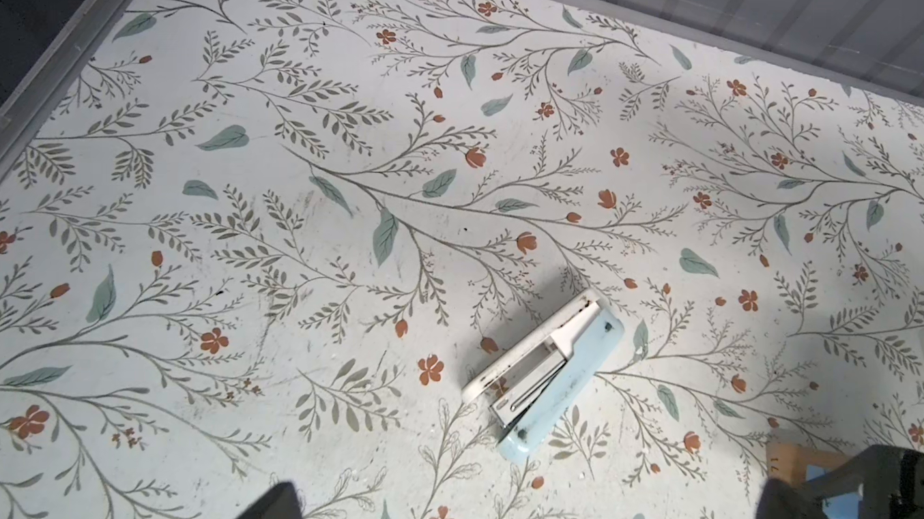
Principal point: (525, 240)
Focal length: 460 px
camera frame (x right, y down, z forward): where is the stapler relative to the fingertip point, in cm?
(1.0, 1.9, 17.9)

